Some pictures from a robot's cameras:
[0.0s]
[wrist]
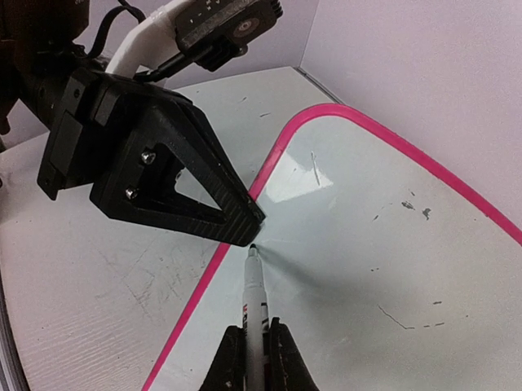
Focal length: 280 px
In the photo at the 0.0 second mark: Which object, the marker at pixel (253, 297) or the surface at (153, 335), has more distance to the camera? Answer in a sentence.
The surface at (153, 335) lies farther out.
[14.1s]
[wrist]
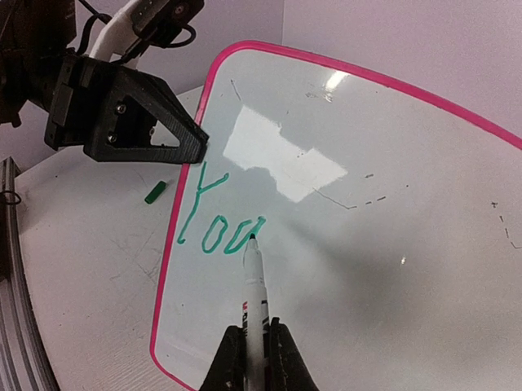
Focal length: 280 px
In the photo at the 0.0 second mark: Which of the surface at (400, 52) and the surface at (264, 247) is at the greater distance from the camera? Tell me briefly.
The surface at (400, 52).
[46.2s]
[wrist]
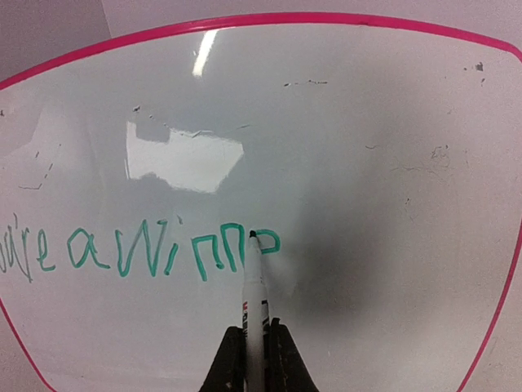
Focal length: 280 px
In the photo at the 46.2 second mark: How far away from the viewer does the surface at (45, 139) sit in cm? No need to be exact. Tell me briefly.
13 centimeters or so.
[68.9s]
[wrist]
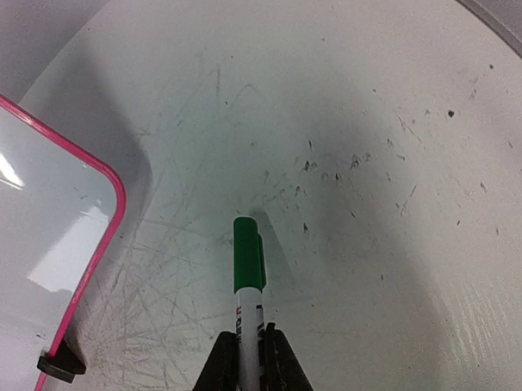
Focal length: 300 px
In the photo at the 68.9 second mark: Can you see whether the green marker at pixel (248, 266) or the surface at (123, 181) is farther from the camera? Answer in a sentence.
I'd go with the surface at (123, 181).
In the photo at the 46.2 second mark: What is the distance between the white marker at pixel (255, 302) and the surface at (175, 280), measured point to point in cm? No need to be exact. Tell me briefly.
7 centimeters
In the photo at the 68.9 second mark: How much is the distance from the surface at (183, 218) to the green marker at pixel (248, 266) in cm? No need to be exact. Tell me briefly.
Looks like 8 centimeters.
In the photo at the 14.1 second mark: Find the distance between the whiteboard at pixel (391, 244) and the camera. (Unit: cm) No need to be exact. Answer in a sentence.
I'd estimate 14 centimeters.
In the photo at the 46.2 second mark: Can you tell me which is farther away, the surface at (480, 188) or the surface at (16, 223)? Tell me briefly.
The surface at (16, 223).
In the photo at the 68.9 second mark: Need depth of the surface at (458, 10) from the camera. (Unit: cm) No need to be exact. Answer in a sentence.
It's 15 centimeters away.
